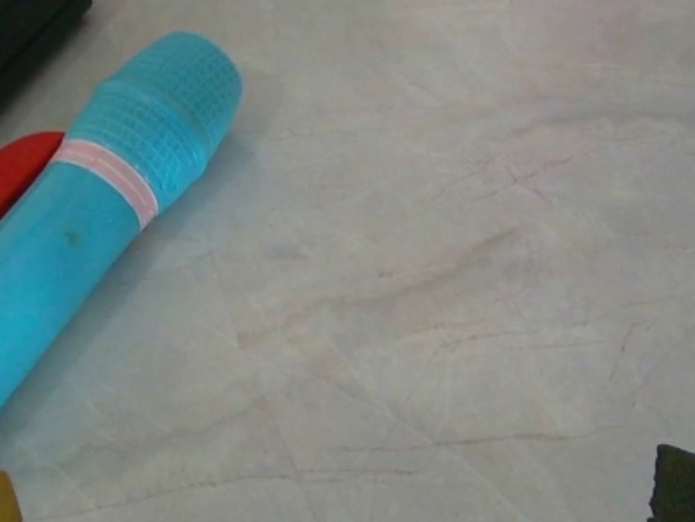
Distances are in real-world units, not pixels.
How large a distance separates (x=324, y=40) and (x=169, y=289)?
0.468 ft

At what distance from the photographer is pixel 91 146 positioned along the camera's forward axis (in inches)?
7.77

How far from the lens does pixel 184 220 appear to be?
0.752 feet

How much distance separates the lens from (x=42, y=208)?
0.615ft

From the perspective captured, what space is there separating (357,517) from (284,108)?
16.4 centimetres

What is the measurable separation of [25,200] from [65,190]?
0.53 inches

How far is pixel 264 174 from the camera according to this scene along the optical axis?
24.0 cm

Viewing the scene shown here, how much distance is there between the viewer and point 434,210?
22.1 cm

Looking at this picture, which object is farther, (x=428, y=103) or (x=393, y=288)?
(x=428, y=103)

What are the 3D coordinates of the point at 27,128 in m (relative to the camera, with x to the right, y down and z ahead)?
(-0.137, -0.057, 0.272)

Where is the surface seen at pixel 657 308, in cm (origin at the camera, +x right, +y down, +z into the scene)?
(9.0, 1.4, 19.1)

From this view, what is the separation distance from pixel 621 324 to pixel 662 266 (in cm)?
2.6

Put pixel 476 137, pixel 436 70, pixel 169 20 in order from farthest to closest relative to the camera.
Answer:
pixel 169 20
pixel 436 70
pixel 476 137

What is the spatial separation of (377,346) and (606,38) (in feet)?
0.571

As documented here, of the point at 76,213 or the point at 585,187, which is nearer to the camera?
the point at 76,213

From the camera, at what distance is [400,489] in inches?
6.47

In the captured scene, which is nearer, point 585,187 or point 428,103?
point 585,187

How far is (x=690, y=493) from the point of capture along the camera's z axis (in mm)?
87

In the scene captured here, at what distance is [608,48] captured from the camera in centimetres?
26.8

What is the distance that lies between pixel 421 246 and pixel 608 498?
0.091 meters

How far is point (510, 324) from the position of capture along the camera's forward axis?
7.53 inches

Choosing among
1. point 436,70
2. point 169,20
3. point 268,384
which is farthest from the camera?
point 169,20

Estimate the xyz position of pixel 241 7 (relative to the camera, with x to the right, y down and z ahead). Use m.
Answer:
(-0.052, -0.125, 0.316)
